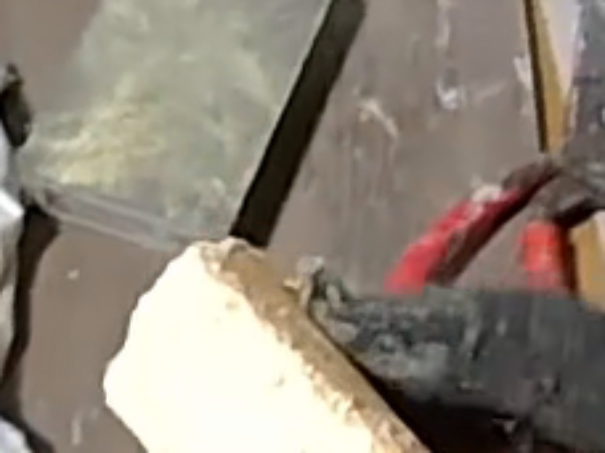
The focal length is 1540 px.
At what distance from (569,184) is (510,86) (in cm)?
4.1

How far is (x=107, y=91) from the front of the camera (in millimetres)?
455

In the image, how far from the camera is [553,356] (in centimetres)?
27.3

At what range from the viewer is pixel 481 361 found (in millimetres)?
274

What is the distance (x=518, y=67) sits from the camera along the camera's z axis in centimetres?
48.6

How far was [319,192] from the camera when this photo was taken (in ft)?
1.549

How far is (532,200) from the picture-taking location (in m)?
0.459

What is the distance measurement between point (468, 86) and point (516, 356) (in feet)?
0.733

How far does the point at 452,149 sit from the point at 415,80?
2.9 centimetres

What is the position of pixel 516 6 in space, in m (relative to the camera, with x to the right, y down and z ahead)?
(0.069, -0.071, 0.501)

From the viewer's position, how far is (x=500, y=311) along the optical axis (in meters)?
0.278

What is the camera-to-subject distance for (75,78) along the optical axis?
46.0cm

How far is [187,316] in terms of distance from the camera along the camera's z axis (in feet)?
0.905

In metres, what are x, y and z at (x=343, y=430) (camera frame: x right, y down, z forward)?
(0.006, 0.033, 0.251)

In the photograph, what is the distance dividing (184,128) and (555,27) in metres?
0.136

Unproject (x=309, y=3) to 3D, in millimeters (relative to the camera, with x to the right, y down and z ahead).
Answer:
(2, -69, 473)

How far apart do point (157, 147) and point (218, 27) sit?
0.046 meters
